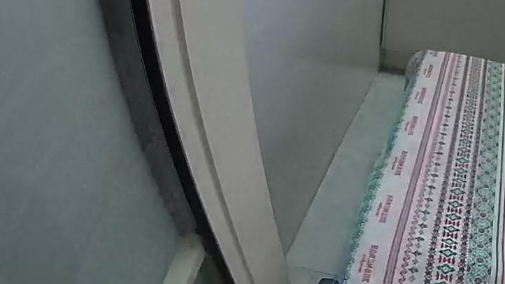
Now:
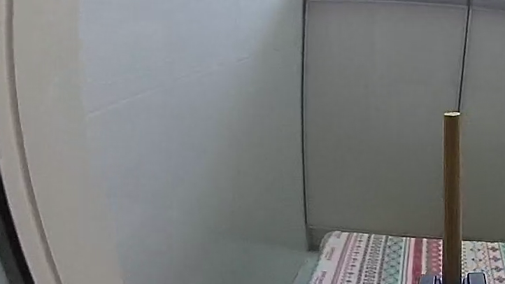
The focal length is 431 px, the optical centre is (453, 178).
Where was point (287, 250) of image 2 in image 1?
[360, 69]
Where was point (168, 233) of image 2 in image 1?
[261, 40]
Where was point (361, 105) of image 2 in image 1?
out of view
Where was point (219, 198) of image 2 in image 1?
[311, 8]
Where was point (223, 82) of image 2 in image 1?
out of view
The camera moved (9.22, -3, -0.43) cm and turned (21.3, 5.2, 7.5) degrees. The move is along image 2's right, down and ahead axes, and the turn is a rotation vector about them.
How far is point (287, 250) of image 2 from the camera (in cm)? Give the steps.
Match in image 1: (360, 69)
Lens distortion: too large to triangulate
Estimated depth ≈ 102.5 cm
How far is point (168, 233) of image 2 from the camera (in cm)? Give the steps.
Match in image 1: (261, 40)
Lens distortion: too large to triangulate
Estimated depth ≈ 49.3 cm
